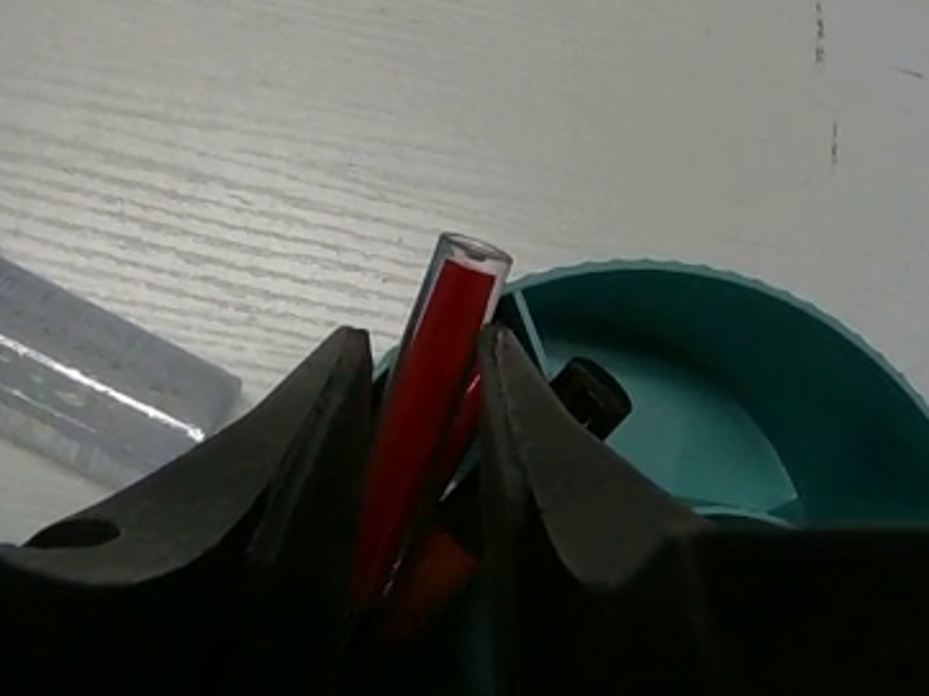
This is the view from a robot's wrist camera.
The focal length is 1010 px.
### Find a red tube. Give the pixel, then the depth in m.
437,383, 0.168m

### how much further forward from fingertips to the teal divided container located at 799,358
0.035m

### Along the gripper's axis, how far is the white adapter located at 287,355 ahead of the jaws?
No white adapter in view

